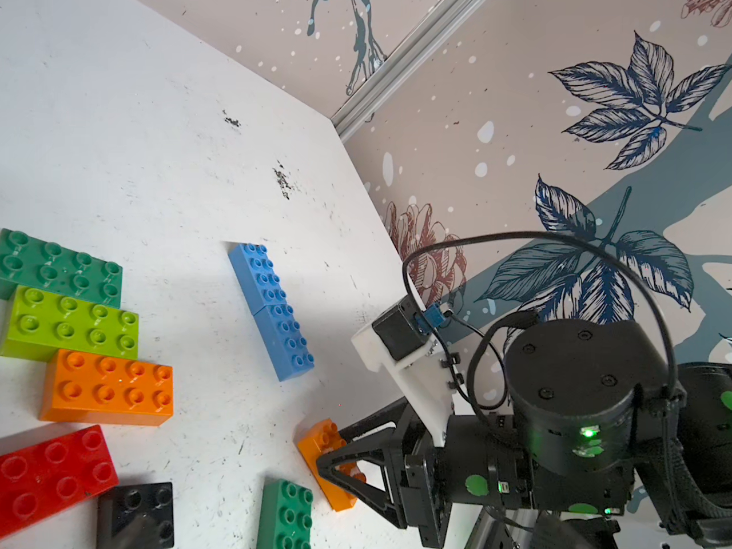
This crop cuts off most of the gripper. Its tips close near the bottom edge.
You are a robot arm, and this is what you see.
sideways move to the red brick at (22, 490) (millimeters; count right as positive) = -142
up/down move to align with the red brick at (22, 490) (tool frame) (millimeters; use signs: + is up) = -53
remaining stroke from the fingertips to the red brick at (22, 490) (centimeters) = 5.6
